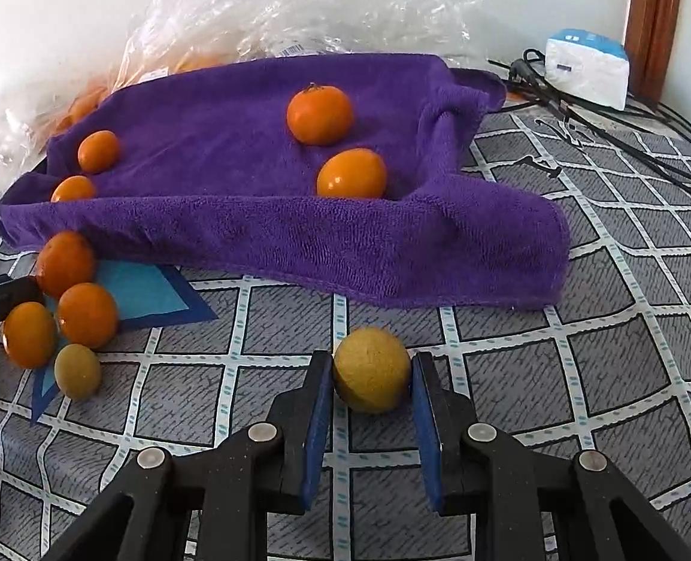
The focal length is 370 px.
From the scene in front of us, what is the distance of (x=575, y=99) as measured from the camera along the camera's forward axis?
0.275 metres

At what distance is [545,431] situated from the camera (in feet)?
0.340

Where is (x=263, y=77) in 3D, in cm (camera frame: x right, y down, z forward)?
(-7.5, -17.7, 28.4)

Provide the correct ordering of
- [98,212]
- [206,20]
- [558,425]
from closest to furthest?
[558,425], [98,212], [206,20]

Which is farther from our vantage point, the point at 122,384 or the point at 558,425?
the point at 122,384

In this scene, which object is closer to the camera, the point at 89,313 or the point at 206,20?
the point at 89,313

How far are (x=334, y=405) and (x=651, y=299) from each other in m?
0.142

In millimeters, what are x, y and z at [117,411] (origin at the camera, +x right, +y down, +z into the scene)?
(-95, 54, 124)

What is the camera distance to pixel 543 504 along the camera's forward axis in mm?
60

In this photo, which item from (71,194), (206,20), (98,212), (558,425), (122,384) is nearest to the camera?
(558,425)

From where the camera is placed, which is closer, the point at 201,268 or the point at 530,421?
the point at 530,421

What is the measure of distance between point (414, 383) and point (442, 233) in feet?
0.183

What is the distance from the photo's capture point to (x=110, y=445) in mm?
114

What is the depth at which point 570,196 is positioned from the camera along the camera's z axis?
164 mm

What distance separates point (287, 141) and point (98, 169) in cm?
16.4

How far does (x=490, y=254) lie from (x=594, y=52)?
0.287 m

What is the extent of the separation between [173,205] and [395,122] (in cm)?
16.2

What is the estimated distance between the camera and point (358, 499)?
0.100 metres

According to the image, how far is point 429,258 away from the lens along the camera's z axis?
13.4cm

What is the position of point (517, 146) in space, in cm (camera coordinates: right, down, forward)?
(11.0, -8.6, 20.9)

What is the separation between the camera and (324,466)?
0.108 meters

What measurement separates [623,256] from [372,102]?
0.210m

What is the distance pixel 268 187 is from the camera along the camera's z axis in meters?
0.200
